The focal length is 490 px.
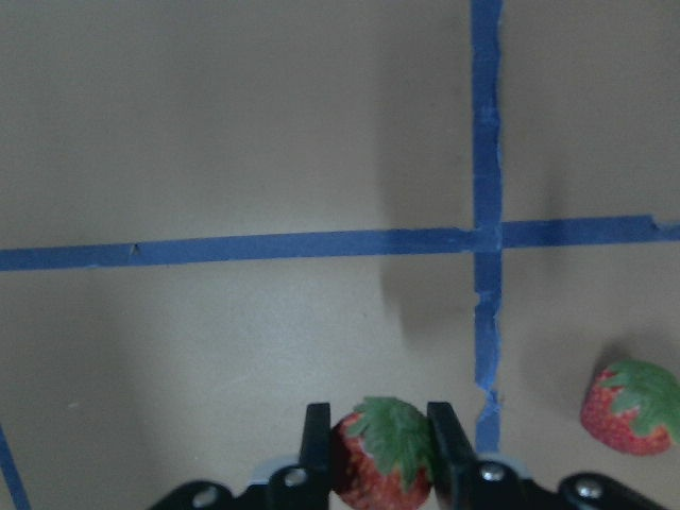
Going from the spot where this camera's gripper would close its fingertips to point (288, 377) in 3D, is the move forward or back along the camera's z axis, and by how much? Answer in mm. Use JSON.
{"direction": "forward", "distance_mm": 45}

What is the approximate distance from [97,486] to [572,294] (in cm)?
23.6

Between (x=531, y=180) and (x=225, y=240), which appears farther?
(x=225, y=240)

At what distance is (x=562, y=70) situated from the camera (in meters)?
0.155

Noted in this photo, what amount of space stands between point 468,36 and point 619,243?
0.087 m

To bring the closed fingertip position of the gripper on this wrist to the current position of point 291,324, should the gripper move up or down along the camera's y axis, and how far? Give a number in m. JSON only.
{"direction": "up", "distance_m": 0.031}

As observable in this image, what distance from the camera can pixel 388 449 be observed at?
0.126m

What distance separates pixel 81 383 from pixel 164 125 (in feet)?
0.413

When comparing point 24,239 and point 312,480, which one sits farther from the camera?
point 24,239

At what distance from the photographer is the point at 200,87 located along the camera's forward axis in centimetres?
17.4

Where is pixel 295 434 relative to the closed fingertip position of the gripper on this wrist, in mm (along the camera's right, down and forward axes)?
(-32, 19, 53)

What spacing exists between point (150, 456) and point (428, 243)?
165mm

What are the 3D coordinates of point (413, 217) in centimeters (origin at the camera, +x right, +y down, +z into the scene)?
(2.6, -1.4, 17.7)

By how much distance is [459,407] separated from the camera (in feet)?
0.649

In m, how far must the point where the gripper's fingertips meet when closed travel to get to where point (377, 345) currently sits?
0.041

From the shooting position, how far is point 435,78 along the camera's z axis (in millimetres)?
161

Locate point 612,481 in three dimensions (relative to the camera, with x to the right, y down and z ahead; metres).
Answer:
(0.059, 0.049, 0.106)

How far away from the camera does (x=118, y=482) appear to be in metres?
0.240

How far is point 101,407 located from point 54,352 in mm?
33

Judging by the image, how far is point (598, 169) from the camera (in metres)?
0.162

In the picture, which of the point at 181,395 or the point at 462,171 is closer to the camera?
the point at 462,171

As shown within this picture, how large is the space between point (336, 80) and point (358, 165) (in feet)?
0.096

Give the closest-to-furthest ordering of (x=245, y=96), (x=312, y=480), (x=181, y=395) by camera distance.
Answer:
(x=312, y=480), (x=245, y=96), (x=181, y=395)

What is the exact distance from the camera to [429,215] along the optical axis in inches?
6.91

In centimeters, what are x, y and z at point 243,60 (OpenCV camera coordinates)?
(-3.4, -6.8, 16.9)

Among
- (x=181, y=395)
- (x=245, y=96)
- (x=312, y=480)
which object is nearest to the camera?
(x=312, y=480)

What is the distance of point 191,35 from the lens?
0.556ft
